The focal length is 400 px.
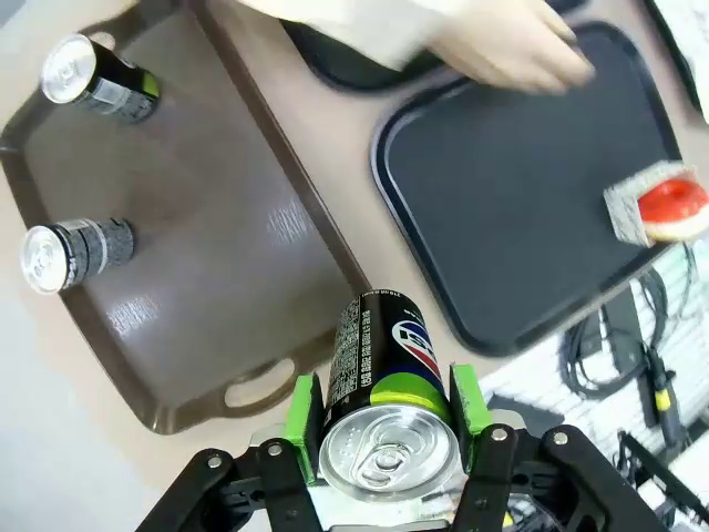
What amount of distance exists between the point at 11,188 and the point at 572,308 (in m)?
0.618

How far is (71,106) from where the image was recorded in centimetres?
31.6

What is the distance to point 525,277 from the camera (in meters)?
0.375

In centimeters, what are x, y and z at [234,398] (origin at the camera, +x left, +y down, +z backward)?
(12.3, 12.9, -38.3)

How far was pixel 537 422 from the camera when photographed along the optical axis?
575 mm

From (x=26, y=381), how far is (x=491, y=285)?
581 millimetres

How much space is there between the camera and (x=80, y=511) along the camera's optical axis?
444mm

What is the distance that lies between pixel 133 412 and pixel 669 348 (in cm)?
84.3

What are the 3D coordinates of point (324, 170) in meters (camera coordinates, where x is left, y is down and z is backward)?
(0.027, -0.090, -0.348)

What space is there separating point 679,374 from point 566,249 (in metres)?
0.525

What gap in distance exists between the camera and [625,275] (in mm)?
380

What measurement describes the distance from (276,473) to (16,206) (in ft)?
1.489

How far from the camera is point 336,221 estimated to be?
1.175ft

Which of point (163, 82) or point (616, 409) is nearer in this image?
point (163, 82)

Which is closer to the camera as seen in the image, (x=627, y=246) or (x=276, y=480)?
(x=276, y=480)

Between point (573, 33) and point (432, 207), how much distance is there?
249 millimetres

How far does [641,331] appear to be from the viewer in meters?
0.555

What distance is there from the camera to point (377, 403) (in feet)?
0.409

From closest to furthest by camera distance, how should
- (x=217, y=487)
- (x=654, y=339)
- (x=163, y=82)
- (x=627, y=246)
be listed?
(x=217, y=487) → (x=163, y=82) → (x=627, y=246) → (x=654, y=339)

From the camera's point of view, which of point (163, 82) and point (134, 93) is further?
point (163, 82)

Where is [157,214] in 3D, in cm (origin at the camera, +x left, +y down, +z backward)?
(18.6, -5.4, -34.6)

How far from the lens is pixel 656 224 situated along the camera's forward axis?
0.300m

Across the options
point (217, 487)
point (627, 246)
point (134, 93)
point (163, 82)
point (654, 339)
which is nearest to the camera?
point (217, 487)
